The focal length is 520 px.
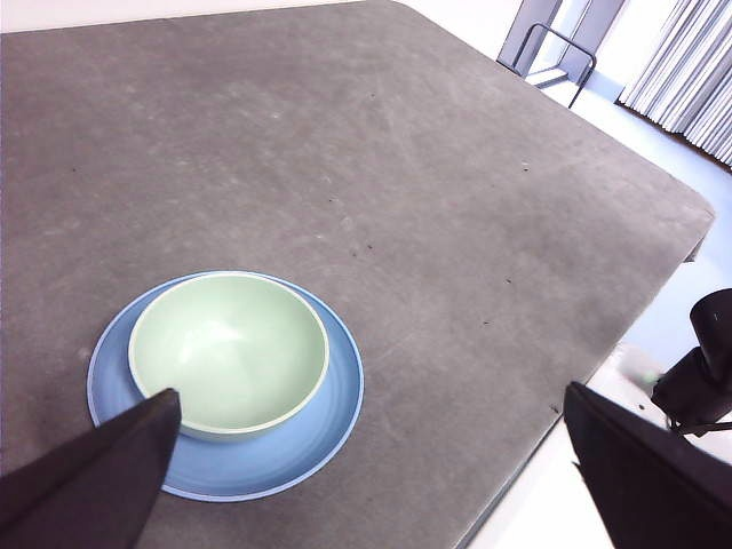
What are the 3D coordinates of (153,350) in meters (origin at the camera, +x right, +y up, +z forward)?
(-0.161, -0.055, 0.380)

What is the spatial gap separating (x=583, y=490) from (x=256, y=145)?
51.0 cm

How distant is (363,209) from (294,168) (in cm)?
10.0

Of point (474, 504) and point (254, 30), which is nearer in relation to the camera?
point (474, 504)

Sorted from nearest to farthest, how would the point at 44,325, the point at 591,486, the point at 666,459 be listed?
the point at 666,459 → the point at 591,486 → the point at 44,325

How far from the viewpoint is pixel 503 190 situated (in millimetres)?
727

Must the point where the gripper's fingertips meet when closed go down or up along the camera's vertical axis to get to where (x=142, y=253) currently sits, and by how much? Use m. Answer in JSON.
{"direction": "up", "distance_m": 0.050}

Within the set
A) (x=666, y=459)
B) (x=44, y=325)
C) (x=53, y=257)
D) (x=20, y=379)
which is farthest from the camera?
(x=53, y=257)

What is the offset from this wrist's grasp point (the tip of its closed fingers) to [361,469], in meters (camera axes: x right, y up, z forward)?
(-0.011, -0.119, 0.275)

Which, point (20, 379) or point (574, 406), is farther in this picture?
point (20, 379)

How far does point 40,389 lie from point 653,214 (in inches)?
31.85

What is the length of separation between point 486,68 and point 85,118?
28.67 inches

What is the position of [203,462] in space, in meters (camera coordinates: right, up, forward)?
(-0.119, -0.131, 0.363)

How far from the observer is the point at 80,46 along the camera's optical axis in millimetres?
681

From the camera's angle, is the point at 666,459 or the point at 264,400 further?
the point at 264,400

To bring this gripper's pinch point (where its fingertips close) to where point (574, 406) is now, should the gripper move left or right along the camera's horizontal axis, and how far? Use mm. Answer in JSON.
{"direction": "right", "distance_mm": 43}

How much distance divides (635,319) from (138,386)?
532 millimetres

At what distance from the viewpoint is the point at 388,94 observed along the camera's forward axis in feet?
2.719

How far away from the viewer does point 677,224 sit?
797mm

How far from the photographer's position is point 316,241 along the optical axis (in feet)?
1.813

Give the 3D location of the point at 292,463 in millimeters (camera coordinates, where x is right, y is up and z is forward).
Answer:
(-60, -137, 379)

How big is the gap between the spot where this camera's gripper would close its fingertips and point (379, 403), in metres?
0.328

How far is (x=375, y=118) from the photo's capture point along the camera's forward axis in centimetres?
76.6

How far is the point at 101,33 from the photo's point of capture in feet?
2.353

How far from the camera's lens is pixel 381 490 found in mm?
392

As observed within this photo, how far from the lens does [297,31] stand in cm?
89.2

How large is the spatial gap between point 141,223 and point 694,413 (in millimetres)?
551
